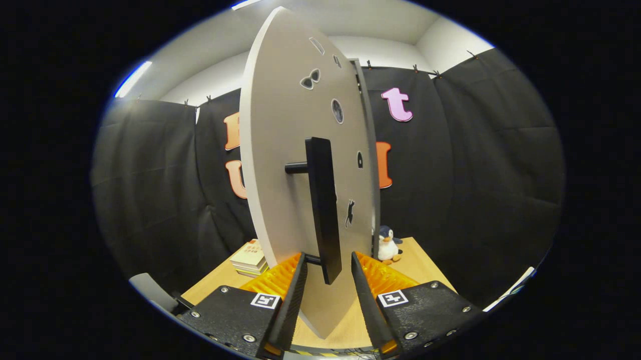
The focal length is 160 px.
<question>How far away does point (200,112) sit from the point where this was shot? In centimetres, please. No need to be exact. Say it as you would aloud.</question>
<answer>ninety-nine centimetres</answer>
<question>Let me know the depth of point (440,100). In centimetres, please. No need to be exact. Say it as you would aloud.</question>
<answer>seventy-eight centimetres</answer>
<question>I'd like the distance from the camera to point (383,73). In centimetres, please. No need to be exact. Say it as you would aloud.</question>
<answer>eighty-eight centimetres</answer>
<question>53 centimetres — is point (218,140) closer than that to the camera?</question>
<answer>no</answer>
